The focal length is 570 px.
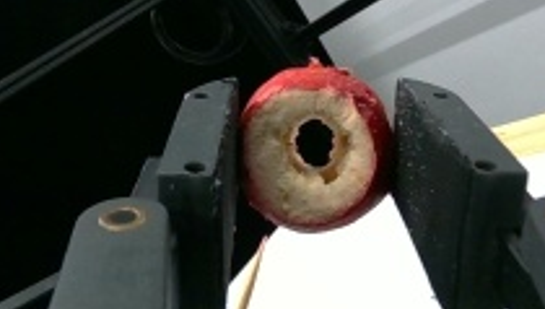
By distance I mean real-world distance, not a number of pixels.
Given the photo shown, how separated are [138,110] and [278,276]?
99.1cm

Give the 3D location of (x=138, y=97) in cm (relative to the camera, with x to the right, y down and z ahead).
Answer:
(-34.1, -14.8, 143.4)

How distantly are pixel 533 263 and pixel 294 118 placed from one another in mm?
50

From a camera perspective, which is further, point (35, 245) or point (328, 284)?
point (35, 245)

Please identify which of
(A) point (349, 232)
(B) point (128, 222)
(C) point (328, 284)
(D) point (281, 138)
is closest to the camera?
(B) point (128, 222)

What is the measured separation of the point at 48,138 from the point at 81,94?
0.438ft

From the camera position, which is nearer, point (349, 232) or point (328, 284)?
point (328, 284)

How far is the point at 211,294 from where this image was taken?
0.078m

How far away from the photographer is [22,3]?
4.224 ft

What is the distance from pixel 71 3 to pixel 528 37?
1156 mm

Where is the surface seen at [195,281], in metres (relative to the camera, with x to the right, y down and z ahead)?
(-0.010, 0.017, 0.078)

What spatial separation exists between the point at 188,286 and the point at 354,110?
0.145ft

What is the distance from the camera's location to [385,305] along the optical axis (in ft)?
1.223

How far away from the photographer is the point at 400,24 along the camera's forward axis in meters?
1.629

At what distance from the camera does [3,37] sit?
4.120ft

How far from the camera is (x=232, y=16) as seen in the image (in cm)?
156.0

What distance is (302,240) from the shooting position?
22.26 inches

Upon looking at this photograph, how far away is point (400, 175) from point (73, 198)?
1.301 meters

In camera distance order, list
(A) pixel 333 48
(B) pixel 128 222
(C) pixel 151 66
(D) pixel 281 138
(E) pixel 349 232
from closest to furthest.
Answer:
(B) pixel 128 222
(D) pixel 281 138
(E) pixel 349 232
(C) pixel 151 66
(A) pixel 333 48

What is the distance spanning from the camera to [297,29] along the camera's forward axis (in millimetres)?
1544

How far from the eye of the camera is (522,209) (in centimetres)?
7.4

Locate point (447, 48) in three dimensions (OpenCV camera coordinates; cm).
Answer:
(49.8, -30.3, 157.6)

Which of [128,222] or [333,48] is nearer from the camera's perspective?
[128,222]
